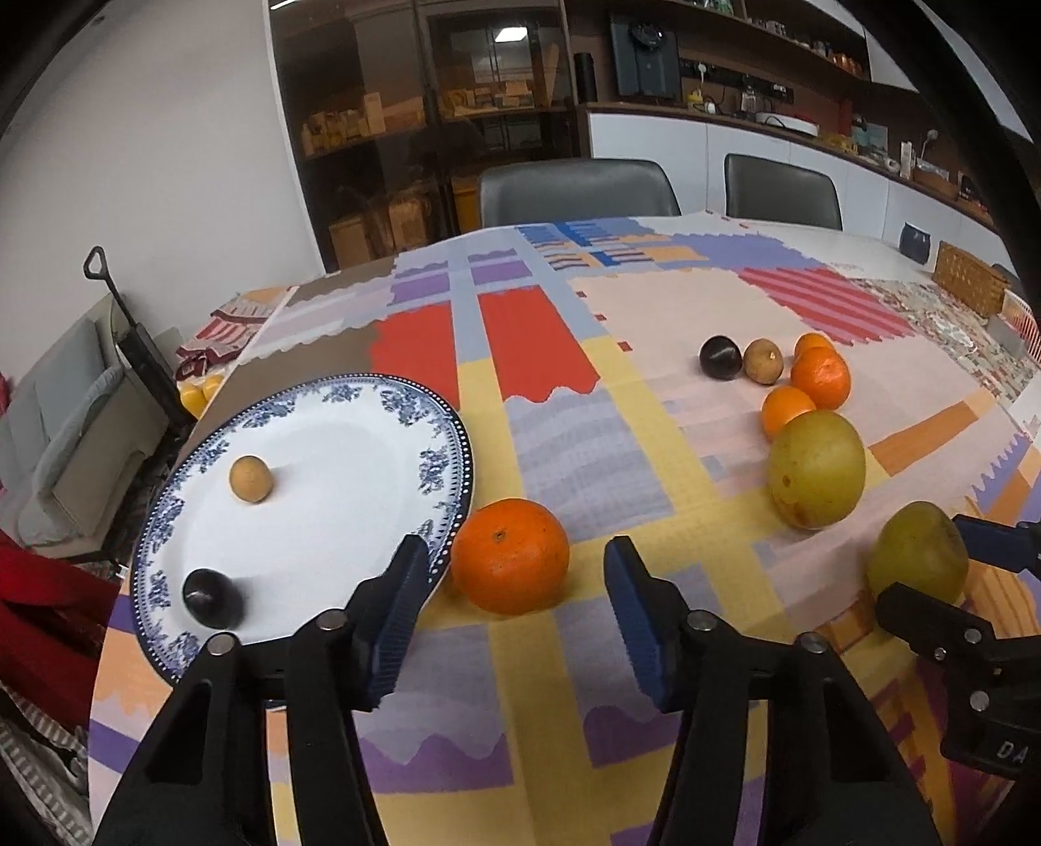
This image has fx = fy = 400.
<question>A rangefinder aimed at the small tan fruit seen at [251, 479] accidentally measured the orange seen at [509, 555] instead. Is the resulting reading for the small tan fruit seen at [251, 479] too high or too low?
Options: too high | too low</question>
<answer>too low</answer>
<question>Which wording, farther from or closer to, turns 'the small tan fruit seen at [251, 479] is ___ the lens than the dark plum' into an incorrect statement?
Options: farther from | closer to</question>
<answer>closer to</answer>
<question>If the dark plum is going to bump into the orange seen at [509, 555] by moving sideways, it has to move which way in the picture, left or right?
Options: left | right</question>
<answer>right</answer>
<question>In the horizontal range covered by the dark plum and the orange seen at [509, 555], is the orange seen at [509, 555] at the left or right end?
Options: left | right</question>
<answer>right</answer>
